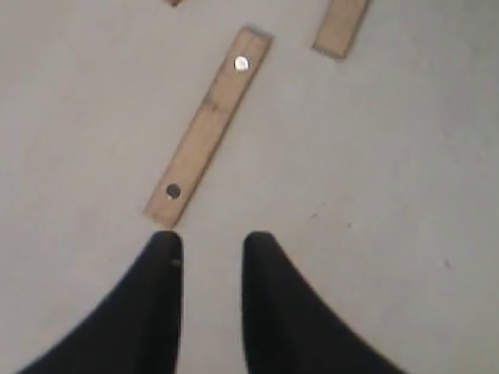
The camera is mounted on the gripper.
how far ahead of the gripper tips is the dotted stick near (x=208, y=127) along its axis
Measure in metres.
Approx. 0.186 m
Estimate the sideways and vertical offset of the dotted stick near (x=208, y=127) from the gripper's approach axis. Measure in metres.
Left 0.002 m and down 0.041 m
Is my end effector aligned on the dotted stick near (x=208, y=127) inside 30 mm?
Nope
